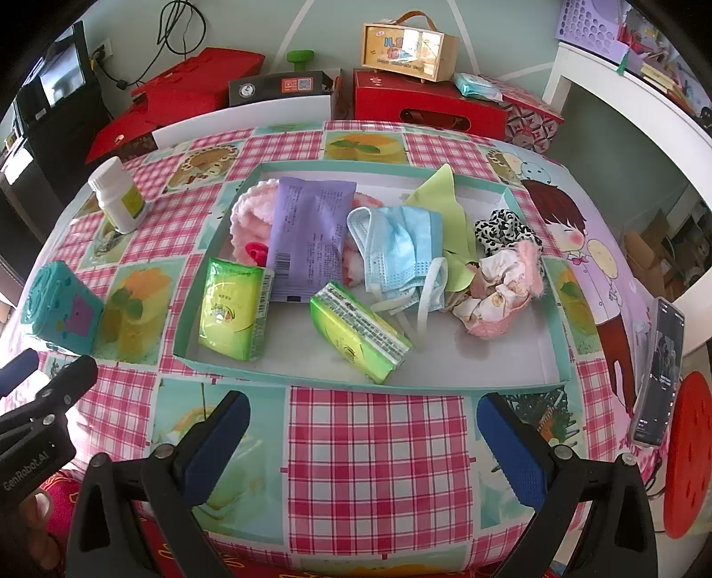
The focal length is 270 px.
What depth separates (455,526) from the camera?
5.31 inches

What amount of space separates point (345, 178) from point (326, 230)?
12.1 cm

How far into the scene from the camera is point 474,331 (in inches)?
7.46

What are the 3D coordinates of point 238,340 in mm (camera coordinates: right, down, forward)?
(-81, 18, 167)

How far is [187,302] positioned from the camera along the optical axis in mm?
178

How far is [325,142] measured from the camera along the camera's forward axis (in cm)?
33.8

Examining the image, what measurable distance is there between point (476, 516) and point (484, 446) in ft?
0.18

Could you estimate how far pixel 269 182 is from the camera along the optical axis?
202 mm

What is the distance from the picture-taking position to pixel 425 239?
18.4 centimetres

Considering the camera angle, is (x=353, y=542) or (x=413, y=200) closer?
(x=353, y=542)

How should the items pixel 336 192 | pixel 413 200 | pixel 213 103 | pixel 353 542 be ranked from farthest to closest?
pixel 213 103, pixel 413 200, pixel 336 192, pixel 353 542

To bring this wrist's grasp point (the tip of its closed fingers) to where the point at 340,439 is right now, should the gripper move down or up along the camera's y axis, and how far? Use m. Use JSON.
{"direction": "down", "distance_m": 0.047}

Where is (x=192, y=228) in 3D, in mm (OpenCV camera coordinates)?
(-190, -96, 256)

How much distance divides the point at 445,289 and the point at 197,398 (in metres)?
0.20

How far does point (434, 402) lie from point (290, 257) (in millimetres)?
145

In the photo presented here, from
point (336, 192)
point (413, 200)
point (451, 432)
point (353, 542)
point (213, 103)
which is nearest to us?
point (353, 542)

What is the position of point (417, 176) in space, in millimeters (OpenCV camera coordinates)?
(63, -152, 273)

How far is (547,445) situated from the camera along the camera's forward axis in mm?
63

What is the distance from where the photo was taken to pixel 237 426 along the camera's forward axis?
9.0cm

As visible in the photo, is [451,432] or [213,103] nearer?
[451,432]

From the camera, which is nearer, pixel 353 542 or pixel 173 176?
pixel 353 542

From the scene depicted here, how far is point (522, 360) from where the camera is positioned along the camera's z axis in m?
0.19

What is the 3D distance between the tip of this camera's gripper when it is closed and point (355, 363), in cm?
4.1

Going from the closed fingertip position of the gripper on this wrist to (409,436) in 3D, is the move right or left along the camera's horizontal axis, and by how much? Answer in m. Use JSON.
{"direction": "right", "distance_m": 0.031}

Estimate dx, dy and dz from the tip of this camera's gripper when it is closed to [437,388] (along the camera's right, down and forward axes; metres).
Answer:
(0.045, 0.009, 0.028)

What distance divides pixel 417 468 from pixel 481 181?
11.58 inches

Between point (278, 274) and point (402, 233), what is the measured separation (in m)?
0.09
